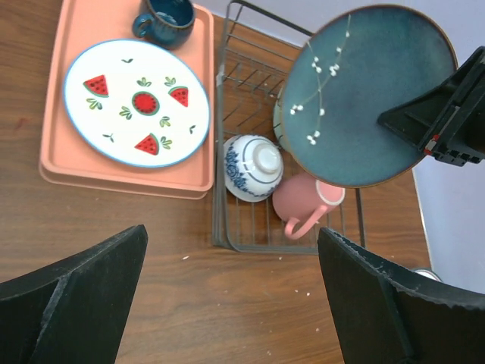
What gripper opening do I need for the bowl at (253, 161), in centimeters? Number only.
9.6
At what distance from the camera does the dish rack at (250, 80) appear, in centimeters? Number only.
59.4
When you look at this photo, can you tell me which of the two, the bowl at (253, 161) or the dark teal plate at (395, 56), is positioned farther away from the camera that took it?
bowl
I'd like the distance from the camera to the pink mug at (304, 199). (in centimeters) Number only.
47.5
